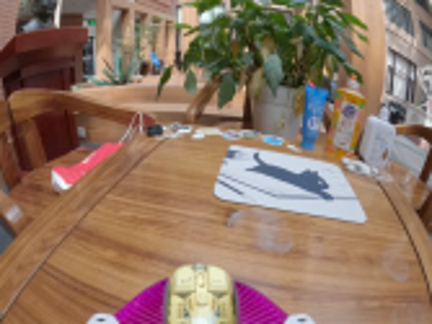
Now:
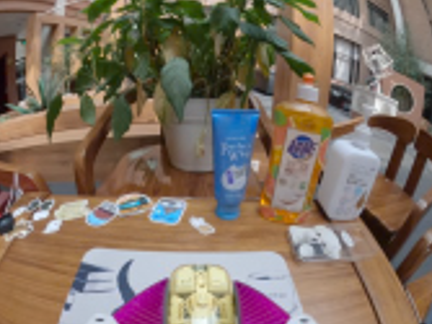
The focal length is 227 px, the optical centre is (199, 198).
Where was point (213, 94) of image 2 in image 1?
[294, 85]
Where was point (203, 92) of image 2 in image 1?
[286, 82]
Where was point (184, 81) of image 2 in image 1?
[279, 71]
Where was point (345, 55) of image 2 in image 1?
[403, 73]
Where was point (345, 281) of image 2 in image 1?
[373, 186]
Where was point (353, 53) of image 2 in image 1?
[409, 71]
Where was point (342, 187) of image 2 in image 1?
[373, 142]
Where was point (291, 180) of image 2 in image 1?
[343, 129]
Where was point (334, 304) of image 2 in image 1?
[368, 191]
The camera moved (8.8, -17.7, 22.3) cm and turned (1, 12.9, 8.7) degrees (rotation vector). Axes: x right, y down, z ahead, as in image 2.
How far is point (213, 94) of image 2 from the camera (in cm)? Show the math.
In image 1: (294, 85)
Lens distortion: too large to triangulate
Depth by eye ≈ 66.8 cm
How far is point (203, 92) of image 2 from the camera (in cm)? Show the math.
In image 1: (286, 82)
Lens distortion: too large to triangulate
Depth by eye ≈ 66.1 cm
